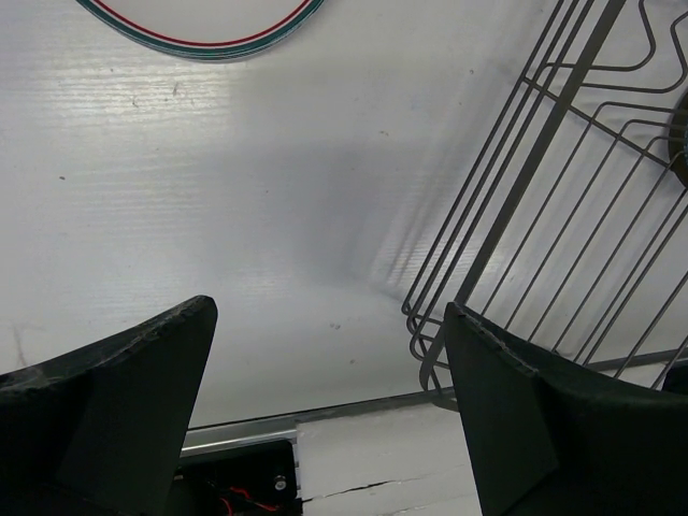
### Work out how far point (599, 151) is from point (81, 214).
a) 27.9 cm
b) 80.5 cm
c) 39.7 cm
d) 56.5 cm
c)

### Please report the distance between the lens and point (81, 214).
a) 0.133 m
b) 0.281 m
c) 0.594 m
b)

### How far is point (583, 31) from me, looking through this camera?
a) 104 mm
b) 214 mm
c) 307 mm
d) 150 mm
c)

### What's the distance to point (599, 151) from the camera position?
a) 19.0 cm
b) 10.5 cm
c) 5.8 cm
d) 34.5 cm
d)

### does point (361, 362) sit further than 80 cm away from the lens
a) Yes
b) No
b)

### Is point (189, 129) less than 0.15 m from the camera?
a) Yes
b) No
b)

